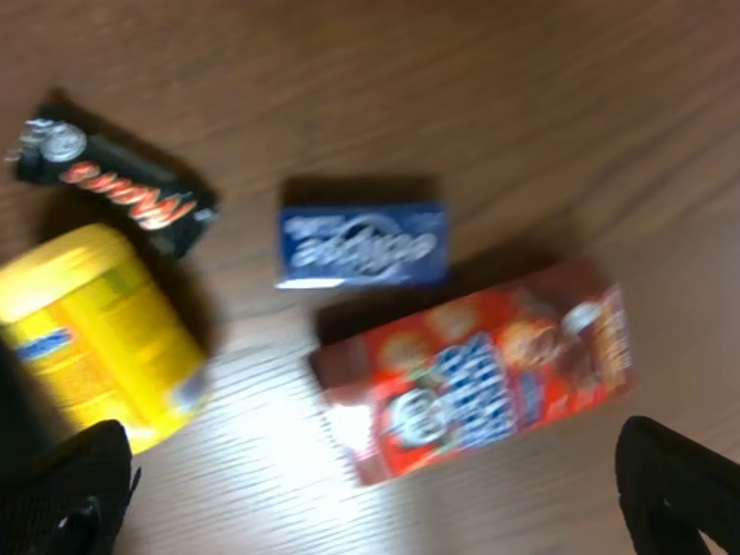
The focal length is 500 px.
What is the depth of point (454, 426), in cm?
23.5
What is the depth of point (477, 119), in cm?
24.1
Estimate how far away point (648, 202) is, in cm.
25.9
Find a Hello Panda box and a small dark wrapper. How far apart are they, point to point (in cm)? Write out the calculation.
Hello Panda box: at (504, 359), depth ≈ 22.8 cm
Small dark wrapper: at (67, 154), depth ≈ 21.3 cm
Gap in the image plane ≈ 21.2 cm
Depth gap = 22.8 - 21.3 = 1.5 cm
Straight-line distance = sqrt(gap in the image plane^2 + depth gap^2) = sqrt(21.2^2 + 1.5^2) = 21.3 cm
